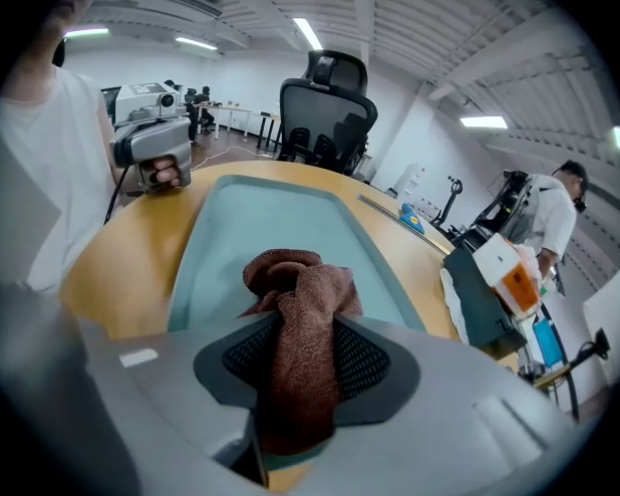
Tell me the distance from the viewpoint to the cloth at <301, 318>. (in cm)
Roughly 8.8 cm

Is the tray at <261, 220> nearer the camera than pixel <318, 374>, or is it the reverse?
Pixel <318, 374>

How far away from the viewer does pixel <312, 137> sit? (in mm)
Roughly 694 mm

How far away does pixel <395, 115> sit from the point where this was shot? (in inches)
Roughly 100.5 in

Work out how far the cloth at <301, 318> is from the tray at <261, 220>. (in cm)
Roughly 15.3 cm

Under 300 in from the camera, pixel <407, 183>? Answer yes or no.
Yes

